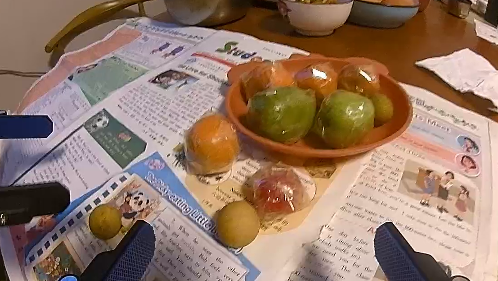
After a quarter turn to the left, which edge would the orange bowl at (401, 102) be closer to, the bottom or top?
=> Top
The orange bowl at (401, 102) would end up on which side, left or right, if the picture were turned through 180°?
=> Left
